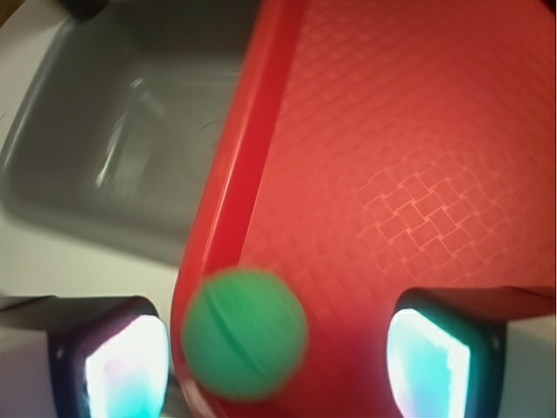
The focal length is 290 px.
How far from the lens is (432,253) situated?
0.437 ft

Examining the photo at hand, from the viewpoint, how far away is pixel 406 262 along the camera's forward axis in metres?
0.135

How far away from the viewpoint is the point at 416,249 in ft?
0.444

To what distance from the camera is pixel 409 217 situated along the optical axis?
0.139 metres

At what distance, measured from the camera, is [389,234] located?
0.140 meters
